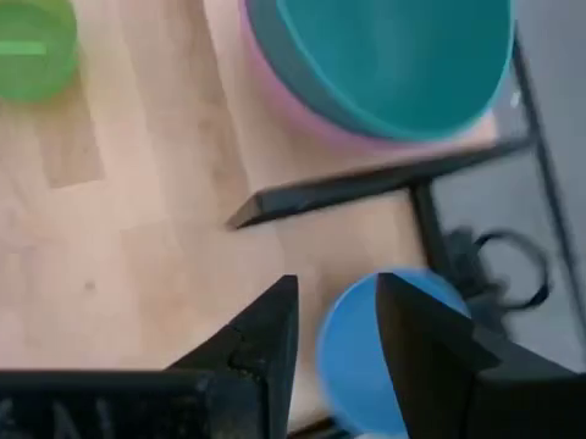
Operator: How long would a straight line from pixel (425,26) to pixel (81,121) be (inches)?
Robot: 11.8 in.
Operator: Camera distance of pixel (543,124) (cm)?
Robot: 153.7 cm.
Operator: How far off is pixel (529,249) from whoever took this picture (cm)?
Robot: 139.6 cm.
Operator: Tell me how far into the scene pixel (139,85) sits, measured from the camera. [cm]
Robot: 37.6 cm.
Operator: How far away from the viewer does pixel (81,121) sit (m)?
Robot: 0.361 m.
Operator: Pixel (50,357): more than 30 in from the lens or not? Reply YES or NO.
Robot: NO.
